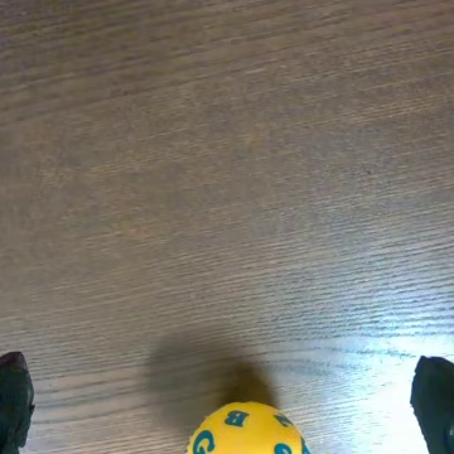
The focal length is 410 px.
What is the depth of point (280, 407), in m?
0.238
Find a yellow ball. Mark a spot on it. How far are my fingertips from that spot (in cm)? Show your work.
Where the fingertips would meet: at (226, 375), depth ≈ 9.5 cm
Yellow ball: at (246, 429), depth ≈ 19.3 cm
Ahead = object depth − fingertip depth = 19.3 − 9.5 = 9.8 cm
Right of the fingertips ≈ 0.9 cm
Down from the fingertips ≈ 6.2 cm
Distance = √(ahead² + right² + down²) = √(9.8² + 0.9² + 6.2²) = 11.6 cm
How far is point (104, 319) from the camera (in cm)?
22.7
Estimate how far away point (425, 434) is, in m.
0.092
